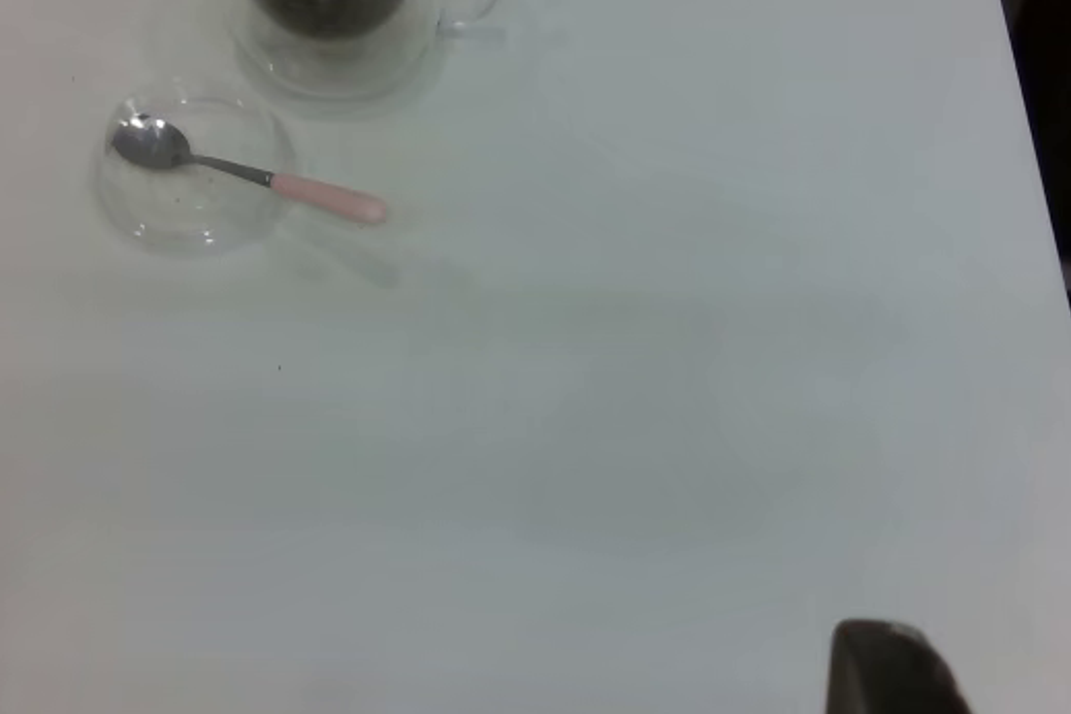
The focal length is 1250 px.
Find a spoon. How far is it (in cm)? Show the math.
Position in the image: (143, 139)
Edge pixels: (116, 131), (382, 220)
Size in the image = sqrt((382 - 116)^2 + (220 - 131)^2) = 280 px
Physical size ≈ 12.6 cm
Depth = focal length * physical size / size in the image = 1250 * 12.6 / 280 = 56.2 cm
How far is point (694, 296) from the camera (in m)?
0.540
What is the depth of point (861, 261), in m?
0.553
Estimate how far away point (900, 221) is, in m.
0.564
